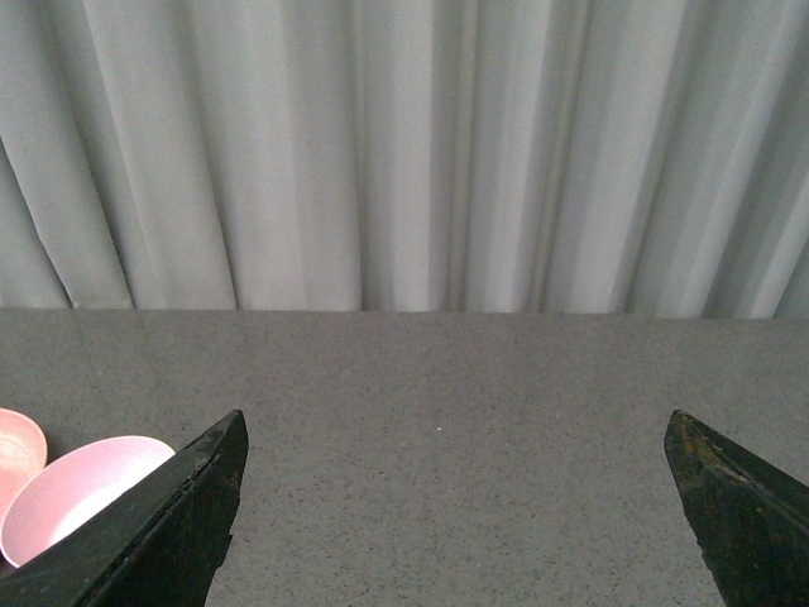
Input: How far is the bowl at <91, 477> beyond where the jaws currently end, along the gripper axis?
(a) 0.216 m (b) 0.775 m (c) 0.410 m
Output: a
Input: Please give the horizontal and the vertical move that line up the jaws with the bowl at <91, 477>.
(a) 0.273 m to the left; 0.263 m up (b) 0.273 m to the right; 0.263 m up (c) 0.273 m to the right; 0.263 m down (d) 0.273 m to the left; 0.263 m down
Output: d
